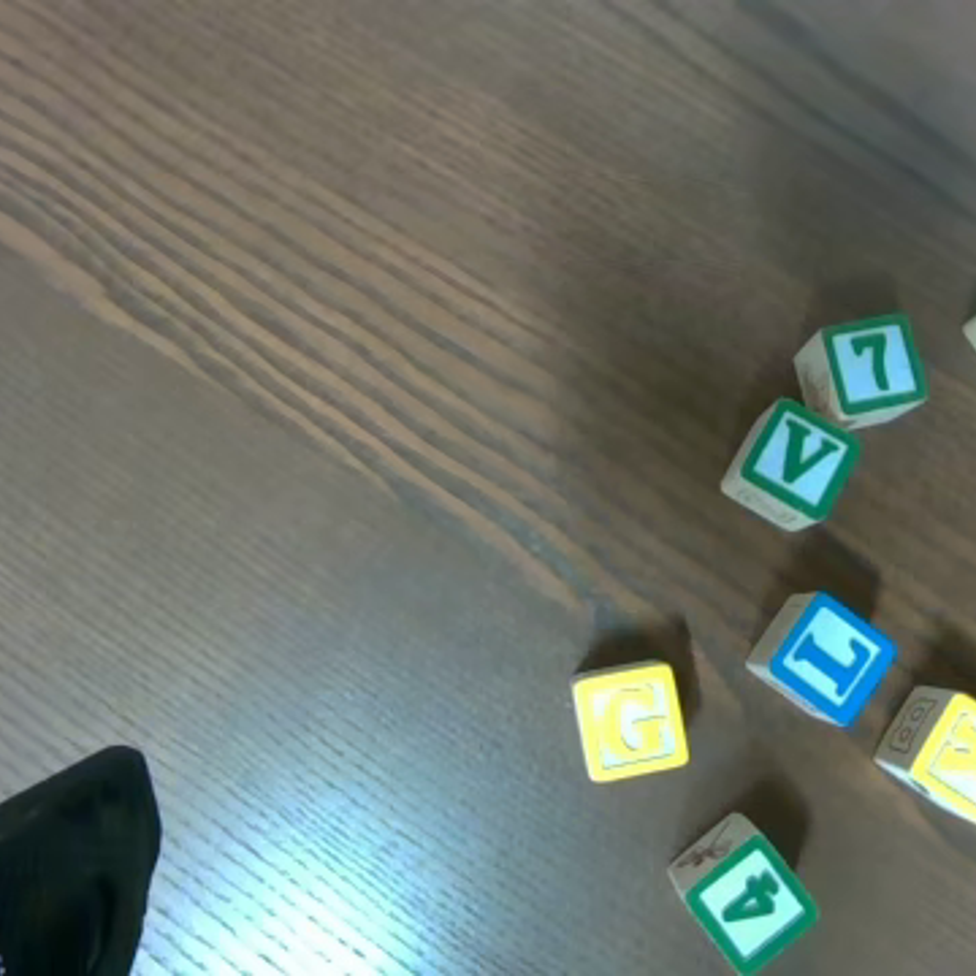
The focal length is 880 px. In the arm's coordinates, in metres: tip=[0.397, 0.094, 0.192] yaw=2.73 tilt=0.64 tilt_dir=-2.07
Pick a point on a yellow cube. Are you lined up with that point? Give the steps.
Yellow cube: at (624, 695)
Where the gripper would land, going straight down: (532, 697)
Error right in the image ≈ 0.027 m
Error up in the image ≈ 0.003 m
Image right, in the arm's axes = (cos(yaw), sin(yaw)) = (cos(2.73), sin(2.73)) = (-0.916, 0.400)
Image up, in the arm's axes = (-sin(yaw), cos(yaw)) = (-0.400, -0.916)
Move = error right · image right + error up · image up = 0.027 · (-0.916, 0.400) + 0.003 · (-0.400, -0.916) = (-0.026, 0.008) m
New position = tip + move = (0.397, 0.094) + (-0.026, 0.008) = (0.371, 0.102) m
Distance to move = √((-0.026)² + 0.008²) = 0.027 m
Lined up (within 0.02 m)? 0.027 ≥ 0.02, so no
